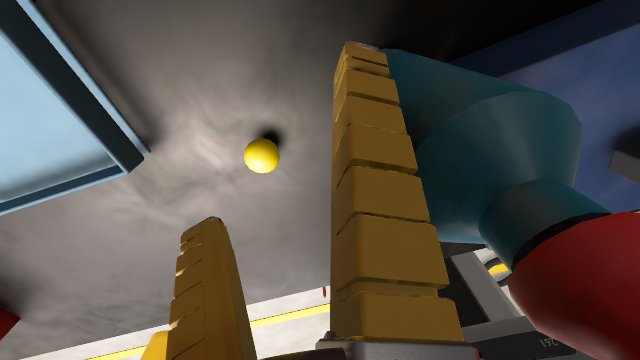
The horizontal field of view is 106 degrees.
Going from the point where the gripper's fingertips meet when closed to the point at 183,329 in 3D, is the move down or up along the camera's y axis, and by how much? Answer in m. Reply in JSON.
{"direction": "down", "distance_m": 0.044}

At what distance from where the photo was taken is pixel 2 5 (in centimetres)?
14.4

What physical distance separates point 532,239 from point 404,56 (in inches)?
5.12

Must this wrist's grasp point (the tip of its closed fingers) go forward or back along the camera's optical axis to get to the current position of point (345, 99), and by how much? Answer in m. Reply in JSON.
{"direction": "back", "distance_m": 0.071}

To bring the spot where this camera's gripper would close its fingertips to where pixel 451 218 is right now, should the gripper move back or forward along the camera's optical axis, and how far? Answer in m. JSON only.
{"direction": "back", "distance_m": 0.056}

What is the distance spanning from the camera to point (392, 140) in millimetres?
61

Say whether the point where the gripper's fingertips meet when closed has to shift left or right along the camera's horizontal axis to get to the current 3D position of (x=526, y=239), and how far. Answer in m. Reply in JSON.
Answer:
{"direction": "right", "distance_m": 0.055}

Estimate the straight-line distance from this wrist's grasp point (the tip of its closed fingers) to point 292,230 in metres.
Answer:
0.167

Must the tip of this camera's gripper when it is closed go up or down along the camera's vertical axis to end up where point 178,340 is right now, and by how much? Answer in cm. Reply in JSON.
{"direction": "down", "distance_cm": 4.6}

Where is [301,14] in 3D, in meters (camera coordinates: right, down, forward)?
(-0.014, -0.121, 0.177)

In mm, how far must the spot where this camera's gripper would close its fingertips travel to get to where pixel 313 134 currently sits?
102

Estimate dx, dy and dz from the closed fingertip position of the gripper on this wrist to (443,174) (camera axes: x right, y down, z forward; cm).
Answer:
(4.3, -1.0, -6.0)

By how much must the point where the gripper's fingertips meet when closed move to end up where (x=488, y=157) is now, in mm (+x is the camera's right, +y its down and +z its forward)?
(53, -15, -67)

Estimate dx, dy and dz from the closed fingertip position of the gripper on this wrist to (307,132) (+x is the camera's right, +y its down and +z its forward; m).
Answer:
(-0.010, -0.053, 0.086)

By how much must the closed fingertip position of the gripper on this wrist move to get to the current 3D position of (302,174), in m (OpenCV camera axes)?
(-0.017, -0.014, 0.111)

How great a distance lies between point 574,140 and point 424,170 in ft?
0.155

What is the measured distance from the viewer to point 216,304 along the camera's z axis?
0.091 metres

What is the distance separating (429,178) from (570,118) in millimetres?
47

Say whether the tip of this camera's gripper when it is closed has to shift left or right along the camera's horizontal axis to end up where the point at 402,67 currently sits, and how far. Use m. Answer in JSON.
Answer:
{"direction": "right", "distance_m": 0.047}

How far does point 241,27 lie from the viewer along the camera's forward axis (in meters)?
0.179
